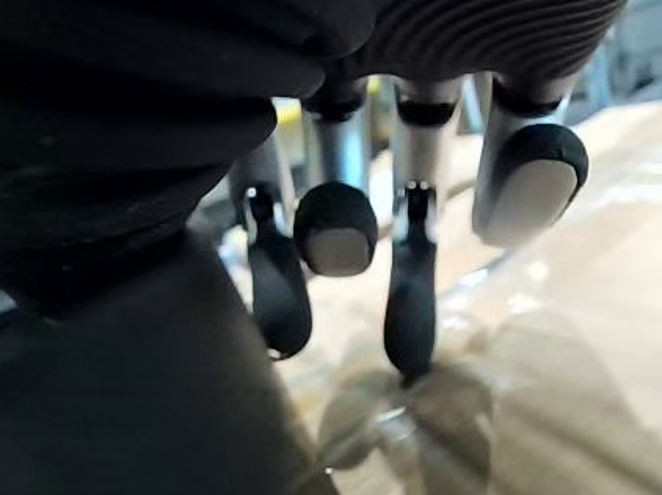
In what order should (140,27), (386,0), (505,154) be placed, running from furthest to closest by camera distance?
1. (505,154)
2. (386,0)
3. (140,27)

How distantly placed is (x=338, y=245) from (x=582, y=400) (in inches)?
3.15

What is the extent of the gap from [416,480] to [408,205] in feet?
0.238

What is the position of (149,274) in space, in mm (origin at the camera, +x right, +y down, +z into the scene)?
(-34, 5, 90)

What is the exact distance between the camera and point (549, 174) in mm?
102

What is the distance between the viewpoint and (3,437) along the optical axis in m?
0.076

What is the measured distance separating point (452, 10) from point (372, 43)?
16 mm

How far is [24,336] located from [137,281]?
0.76 inches

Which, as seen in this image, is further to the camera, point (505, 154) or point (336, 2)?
point (505, 154)

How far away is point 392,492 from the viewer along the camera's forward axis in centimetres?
12.1

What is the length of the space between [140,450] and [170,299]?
0.090 feet

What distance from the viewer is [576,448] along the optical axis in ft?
0.383

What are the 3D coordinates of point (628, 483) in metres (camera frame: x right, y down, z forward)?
(0.069, 0.054, 0.106)

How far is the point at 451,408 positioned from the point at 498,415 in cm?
1.3

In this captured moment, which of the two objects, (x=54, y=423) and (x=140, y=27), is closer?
(x=140, y=27)

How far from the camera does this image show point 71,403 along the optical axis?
0.261ft

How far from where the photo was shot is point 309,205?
0.117 m

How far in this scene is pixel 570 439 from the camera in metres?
0.119

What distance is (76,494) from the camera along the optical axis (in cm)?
8.3

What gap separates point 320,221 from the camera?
113 mm

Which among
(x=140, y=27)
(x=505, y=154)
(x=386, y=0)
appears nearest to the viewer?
(x=140, y=27)

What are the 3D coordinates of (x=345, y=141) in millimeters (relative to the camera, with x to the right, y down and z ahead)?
(4, -27, 123)

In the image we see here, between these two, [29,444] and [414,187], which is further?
[414,187]
